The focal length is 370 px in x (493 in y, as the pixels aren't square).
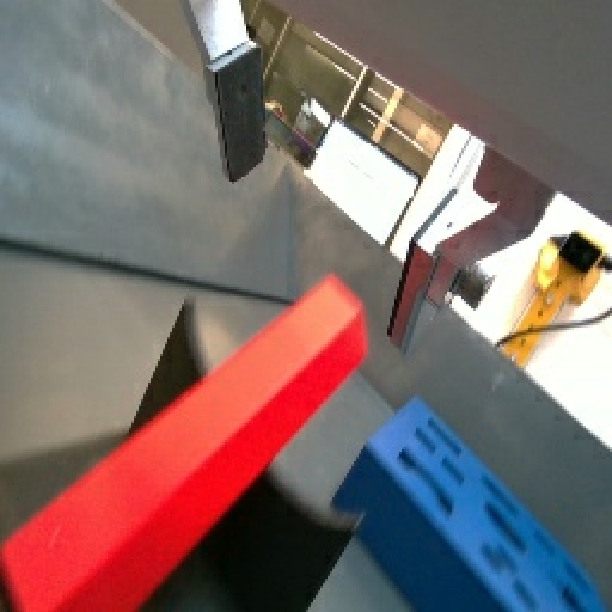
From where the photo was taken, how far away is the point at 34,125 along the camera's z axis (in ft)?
0.950

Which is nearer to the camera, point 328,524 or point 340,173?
point 328,524

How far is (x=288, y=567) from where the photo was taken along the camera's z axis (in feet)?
0.534

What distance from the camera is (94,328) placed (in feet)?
0.870

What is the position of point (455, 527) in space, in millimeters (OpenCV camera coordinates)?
(116, 123, 274)

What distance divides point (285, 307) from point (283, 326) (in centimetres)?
42.9

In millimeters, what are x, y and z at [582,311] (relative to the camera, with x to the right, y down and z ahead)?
(418, 7, 546)

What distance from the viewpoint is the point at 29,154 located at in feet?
0.929

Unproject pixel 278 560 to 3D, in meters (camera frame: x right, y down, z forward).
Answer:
(-0.009, 0.085, 0.165)

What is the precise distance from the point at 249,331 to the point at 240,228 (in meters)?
0.132

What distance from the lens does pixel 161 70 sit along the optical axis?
0.423 meters

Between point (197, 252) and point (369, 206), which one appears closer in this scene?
point (197, 252)

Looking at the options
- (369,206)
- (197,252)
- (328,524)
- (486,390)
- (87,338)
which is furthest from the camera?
(369,206)

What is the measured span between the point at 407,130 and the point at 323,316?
3.724 meters

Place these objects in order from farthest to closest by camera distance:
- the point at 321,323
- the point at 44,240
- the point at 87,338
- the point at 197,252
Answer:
the point at 197,252
the point at 44,240
the point at 87,338
the point at 321,323

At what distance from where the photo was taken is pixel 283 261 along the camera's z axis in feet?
2.024

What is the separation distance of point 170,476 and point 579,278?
0.605 metres

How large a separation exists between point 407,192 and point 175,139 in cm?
203.4

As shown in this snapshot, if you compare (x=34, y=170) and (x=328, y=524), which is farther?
(x=34, y=170)

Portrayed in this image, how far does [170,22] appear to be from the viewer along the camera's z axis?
24.06 inches

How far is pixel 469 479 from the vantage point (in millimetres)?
378

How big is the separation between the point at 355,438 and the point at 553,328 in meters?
0.330

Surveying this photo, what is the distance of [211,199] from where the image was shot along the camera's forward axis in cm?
47.3
